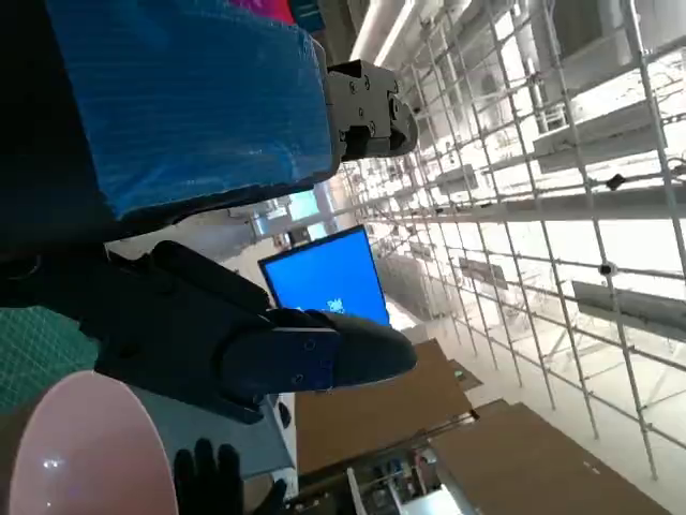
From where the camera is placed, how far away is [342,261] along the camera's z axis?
4.683 feet

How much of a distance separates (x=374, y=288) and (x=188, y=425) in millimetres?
723

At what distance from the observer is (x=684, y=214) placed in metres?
2.273

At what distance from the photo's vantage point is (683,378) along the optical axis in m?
2.653

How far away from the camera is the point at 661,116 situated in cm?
230.3

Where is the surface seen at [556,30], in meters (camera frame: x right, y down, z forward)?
(1.457, -1.554, 2.815)

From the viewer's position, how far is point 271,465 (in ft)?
3.668

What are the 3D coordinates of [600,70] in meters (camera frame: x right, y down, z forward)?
(1.608, -1.178, 2.580)

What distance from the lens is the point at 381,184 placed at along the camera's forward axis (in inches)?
233.07

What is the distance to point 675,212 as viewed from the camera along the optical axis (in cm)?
228.5

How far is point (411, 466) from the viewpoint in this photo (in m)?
3.447

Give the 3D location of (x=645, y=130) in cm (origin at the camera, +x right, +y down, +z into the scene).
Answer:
(175.5, -74.9, 239.9)

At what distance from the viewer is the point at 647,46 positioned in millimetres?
2268
